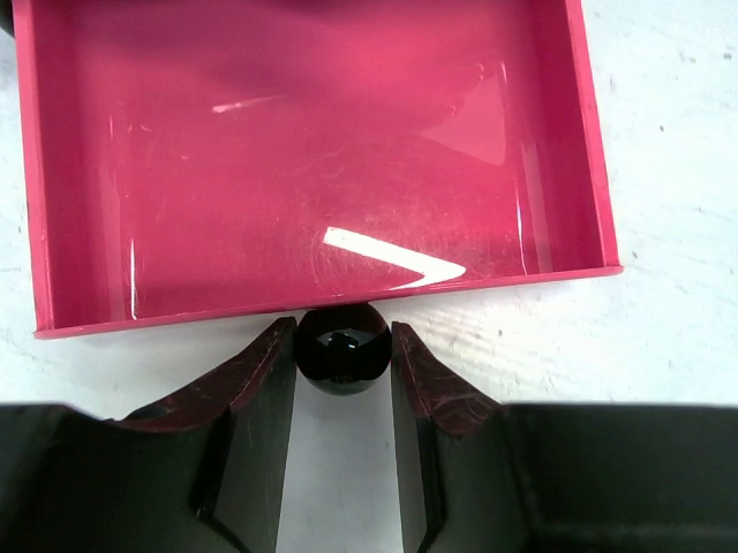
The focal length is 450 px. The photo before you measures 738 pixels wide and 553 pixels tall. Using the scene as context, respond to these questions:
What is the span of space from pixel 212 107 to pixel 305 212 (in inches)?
2.18

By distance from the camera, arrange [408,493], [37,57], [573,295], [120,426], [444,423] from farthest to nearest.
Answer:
[573,295] → [37,57] → [408,493] → [444,423] → [120,426]

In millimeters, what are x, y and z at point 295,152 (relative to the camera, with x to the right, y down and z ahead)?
(-25, -49, 173)

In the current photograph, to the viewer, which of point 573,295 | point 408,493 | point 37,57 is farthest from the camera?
point 573,295

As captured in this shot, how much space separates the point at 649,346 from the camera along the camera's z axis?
169mm

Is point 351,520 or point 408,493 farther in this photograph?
point 351,520

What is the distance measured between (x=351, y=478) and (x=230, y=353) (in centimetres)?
6.2

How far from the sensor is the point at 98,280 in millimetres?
160

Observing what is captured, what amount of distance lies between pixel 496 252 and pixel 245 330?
3.86 inches

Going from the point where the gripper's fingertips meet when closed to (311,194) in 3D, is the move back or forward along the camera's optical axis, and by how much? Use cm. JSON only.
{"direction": "forward", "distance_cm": 2.1}

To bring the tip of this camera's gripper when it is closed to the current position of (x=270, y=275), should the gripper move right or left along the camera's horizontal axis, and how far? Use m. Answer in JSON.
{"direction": "left", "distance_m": 0.028}

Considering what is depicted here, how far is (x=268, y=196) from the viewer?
17.0 cm

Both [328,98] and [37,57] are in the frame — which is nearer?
[37,57]

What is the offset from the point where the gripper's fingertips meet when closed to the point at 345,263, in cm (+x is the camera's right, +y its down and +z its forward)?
(0.0, -2.3, 2.0)

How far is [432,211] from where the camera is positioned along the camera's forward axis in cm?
17.3

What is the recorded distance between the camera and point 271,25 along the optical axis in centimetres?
17.8

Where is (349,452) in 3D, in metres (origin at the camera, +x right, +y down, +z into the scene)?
(-0.004, 0.061, 0.161)

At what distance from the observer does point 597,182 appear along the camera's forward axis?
0.143 m

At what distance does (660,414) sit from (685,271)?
0.572 feet

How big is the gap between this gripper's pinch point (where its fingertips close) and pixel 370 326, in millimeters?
20

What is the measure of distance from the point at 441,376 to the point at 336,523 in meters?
0.092

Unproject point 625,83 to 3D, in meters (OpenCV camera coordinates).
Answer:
(0.108, -0.081, 0.183)

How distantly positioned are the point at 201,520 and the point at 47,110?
0.136 m

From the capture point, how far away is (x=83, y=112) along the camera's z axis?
162 mm

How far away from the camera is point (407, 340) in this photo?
123 millimetres

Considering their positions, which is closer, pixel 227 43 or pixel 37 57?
pixel 37 57

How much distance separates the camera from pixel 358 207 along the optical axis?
17.1 cm
